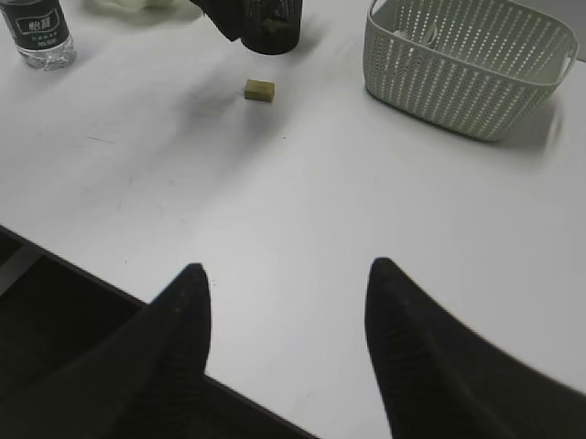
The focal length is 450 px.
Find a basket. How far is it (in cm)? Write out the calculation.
Location: (471, 66)
Opposite edges: (366, 27), (554, 90)
Size in the image = sqrt((554 - 366)^2 + (90 - 27)^2) = 198 px
True size: about 18.8 cm
Distance = focal length * true size / size in the image = 450 * 18.8 / 198 = 42.7 cm
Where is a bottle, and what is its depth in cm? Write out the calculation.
Location: (35, 22)
Opposite edges: (14, 40), (65, 22)
Size in the image = sqrt((65 - 14)^2 + (40 - 22)^2) = 54 px
True size: about 5.5 cm
Distance = focal length * true size / size in the image = 450 * 5.5 / 54 = 45.8 cm
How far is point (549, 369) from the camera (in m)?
0.34
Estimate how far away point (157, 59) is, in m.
0.54
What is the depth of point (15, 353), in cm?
106.1
